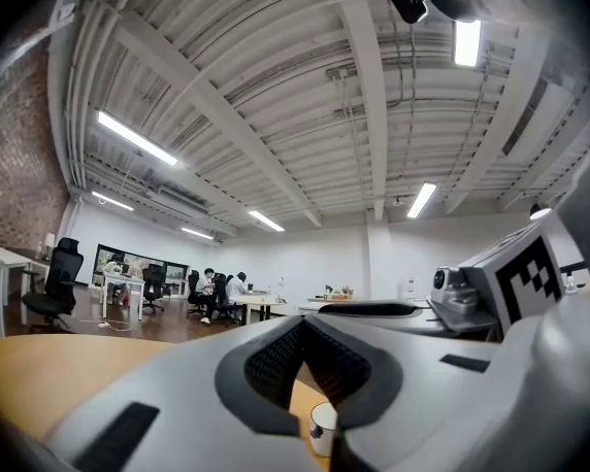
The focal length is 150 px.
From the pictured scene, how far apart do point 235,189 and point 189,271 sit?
3.176 m

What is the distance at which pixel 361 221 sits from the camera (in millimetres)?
3833

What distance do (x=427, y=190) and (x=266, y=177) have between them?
2582 mm

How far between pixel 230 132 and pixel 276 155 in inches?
32.01

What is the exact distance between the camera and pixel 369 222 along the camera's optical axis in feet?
11.840

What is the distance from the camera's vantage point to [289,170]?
98.62 inches

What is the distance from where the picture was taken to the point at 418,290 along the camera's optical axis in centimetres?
286.5

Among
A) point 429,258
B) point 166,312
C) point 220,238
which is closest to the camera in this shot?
point 166,312

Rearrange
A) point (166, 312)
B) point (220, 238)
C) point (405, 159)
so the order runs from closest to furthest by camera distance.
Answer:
point (405, 159), point (166, 312), point (220, 238)

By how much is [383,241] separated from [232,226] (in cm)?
433.6

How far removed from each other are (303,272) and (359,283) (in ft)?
4.579

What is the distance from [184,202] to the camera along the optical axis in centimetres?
299.2

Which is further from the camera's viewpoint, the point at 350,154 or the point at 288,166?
the point at 288,166

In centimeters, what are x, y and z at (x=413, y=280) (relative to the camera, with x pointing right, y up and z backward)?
(267.5, -100.5, -295.3)

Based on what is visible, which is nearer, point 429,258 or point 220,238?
point 429,258

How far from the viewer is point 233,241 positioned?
15.768ft

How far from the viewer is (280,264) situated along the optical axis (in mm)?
4163

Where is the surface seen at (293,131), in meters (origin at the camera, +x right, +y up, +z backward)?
(-0.021, 1.326, -1.765)

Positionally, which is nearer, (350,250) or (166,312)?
(166,312)

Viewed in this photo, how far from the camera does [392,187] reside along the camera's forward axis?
2.683 m

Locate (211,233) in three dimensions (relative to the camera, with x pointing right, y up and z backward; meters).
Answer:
(-2.654, 0.094, -4.642)

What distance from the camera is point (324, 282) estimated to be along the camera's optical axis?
367.7cm

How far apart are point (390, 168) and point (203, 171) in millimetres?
3211
